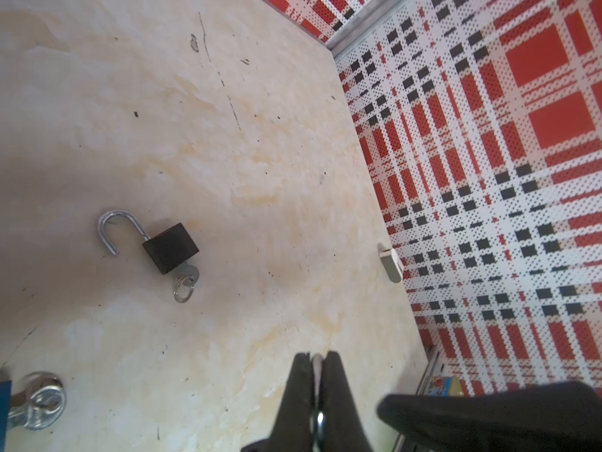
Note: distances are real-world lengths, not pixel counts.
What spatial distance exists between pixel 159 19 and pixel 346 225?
0.35 metres

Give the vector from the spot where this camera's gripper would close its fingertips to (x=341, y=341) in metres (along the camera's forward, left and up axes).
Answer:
(0.254, -0.051, -0.099)

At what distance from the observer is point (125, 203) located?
8.24 inches

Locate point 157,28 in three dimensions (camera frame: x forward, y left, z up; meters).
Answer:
(0.272, 0.148, 0.192)

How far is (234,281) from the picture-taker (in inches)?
10.18

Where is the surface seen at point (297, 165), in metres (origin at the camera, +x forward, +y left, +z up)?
(0.385, 0.003, 0.085)

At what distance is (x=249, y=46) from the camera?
0.37 meters

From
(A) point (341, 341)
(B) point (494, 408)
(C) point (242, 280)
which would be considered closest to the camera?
(B) point (494, 408)

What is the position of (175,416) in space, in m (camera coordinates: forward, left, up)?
(0.195, 0.092, -0.132)

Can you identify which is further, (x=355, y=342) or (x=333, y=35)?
(x=333, y=35)

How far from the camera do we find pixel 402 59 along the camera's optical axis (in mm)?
558

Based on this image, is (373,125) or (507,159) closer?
(507,159)

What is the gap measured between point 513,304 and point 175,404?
59.7cm

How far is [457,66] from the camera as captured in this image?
49.4 centimetres

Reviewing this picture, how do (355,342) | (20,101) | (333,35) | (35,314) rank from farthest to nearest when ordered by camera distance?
1. (333,35)
2. (355,342)
3. (20,101)
4. (35,314)

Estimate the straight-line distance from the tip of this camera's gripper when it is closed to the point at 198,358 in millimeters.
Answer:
160

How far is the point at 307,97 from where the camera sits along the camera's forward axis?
460mm

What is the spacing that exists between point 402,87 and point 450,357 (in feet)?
1.95

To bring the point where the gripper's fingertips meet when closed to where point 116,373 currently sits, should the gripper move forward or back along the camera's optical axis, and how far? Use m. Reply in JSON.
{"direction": "forward", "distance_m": 0.085}

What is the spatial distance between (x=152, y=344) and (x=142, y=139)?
159 millimetres

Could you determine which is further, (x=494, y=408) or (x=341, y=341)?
(x=341, y=341)

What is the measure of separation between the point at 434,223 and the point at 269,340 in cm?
46.1

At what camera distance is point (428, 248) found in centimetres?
57.7

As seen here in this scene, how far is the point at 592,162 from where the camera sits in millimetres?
393

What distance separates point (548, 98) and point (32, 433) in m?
0.71

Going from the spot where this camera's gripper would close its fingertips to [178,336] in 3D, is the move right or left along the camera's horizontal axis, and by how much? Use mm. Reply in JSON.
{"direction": "left", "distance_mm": 103}

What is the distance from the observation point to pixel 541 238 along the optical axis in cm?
44.6
